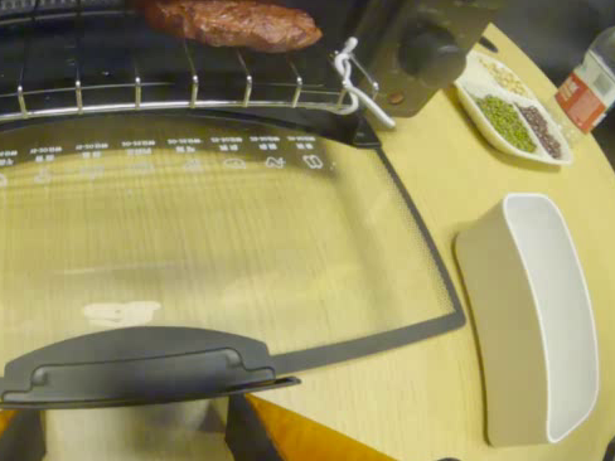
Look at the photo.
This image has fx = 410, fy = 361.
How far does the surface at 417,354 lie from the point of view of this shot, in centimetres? About 19.8 cm.
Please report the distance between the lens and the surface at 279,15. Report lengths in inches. About 6.6 in.
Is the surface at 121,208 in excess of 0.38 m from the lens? No.
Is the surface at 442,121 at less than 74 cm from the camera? Yes.
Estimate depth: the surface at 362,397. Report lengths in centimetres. About 17.5 cm.
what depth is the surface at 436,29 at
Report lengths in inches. About 7.2 in.
